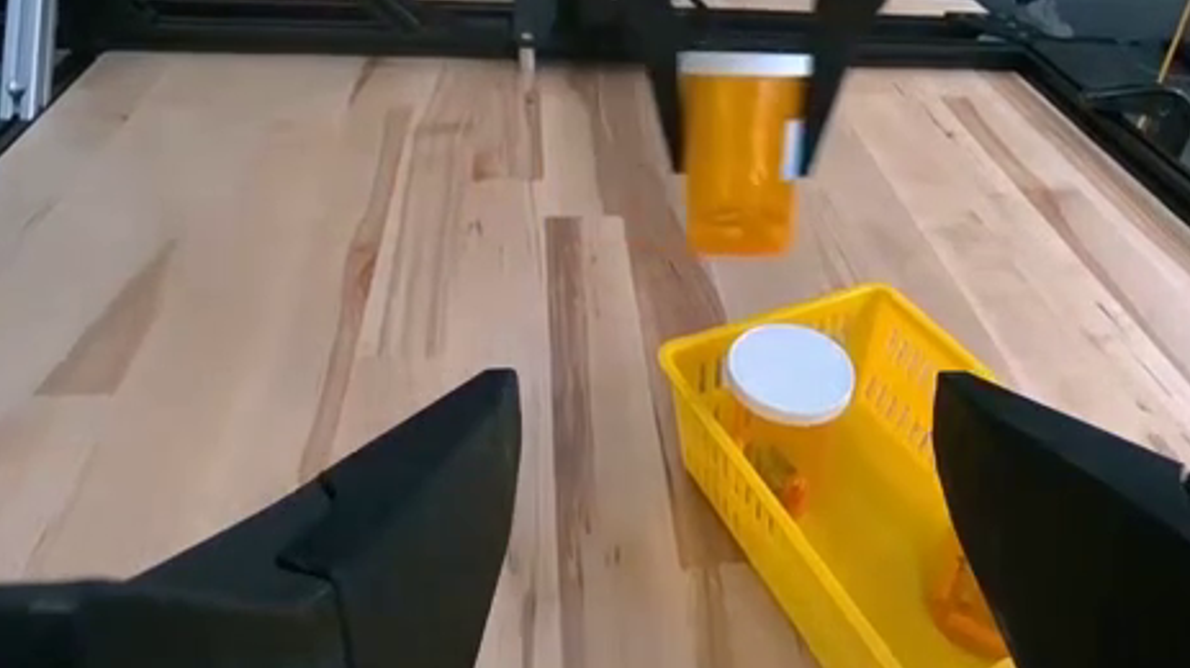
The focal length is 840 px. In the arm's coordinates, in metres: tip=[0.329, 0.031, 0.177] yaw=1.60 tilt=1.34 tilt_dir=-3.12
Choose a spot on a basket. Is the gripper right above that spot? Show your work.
Basket: pixel (836, 605)
Where the gripper would land: below the image
Gap right in the image ≈ 0.046 m
Gap up in the image ≈ 0.065 m
Image right, in the arm's axes = (cos(yaw), sin(yaw)) = (cos(1.60), sin(1.60)) = (-0.029, 1.000)
Image up, in the arm's axes = (-sin(yaw), cos(yaw)) = (-1.000, -0.029)
Move = gap right * image right + gap up * image up = 0.046 * (-0.029, 1.000) + 0.065 * (-1.000, -0.029) = (-0.066, 0.044) m
Goal = tip + move = (0.329, 0.031) + (-0.066, 0.044) = (0.263, 0.075) m
Length of the move = sqrt((-0.066)^2 + 0.044^2) = 0.079 m
Lined up (within 0.02 m)? 0.079 >= 0.02, so no
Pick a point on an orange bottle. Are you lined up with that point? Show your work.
Orange bottle: pixel (738, 86)
Where the gripper would land: below the image
Gap right in the image ≈ 0.015 m
Gap up in the image ≈ 0.174 m
Image right, in the arm's axes = (cos(yaw), sin(yaw)) = (cos(1.60), sin(1.60)) = (-0.029, 1.000)
Image up, in the arm's axes = (-sin(yaw), cos(yaw)) = (-1.000, -0.029)
Move = gap right * image right + gap up * image up = 0.015 * (-0.029, 1.000) + 0.174 * (-1.000, -0.029) = (-0.174, 0.010) m
Goal = tip + move = (0.329, 0.031) + (-0.174, 0.010) = (0.155, 0.041) m
Length of the move = sqrt((-0.174)^2 + 0.010^2) = 0.174 m
Lined up (within 0.02 m)? 0.174 >= 0.02, so no
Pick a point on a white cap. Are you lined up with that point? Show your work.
White cap: pixel (790, 371)
Where the gripper would land: below the image
Gap right in the image ≈ 0.039 m
Gap up in the image ≈ 0.140 m
Image right, in the arm's axes = (cos(yaw), sin(yaw)) = (cos(1.60), sin(1.60)) = (-0.029, 1.000)
Image up, in the arm's axes = (-sin(yaw), cos(yaw)) = (-1.000, -0.029)
Move = gap right * image right + gap up * image up = 0.039 * (-0.029, 1.000) + 0.140 * (-1.000, -0.029) = (-0.141, 0.035) m
Goal = tip + move = (0.329, 0.031) + (-0.141, 0.035) = (0.188, 0.066) m
Length of the move = sqrt((-0.141)^2 + 0.035^2) = 0.145 m
Lined up (within 0.02 m)? 0.145 >= 0.02, so no
